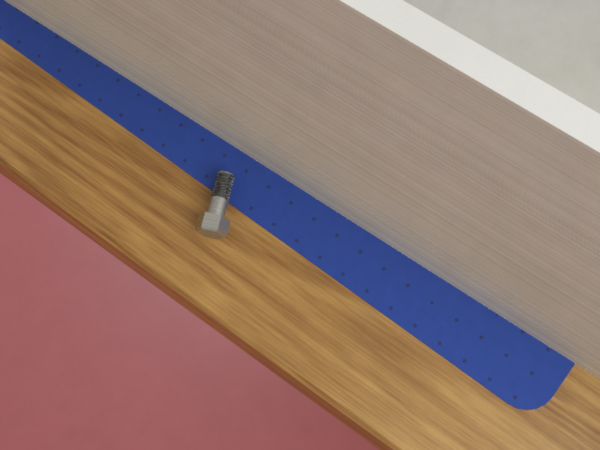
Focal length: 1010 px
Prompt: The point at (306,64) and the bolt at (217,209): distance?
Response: 11.7 cm.

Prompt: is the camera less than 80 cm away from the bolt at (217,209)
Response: Yes.

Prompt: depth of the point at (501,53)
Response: 46.9 cm.

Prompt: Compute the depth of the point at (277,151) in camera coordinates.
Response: 42.8 cm.

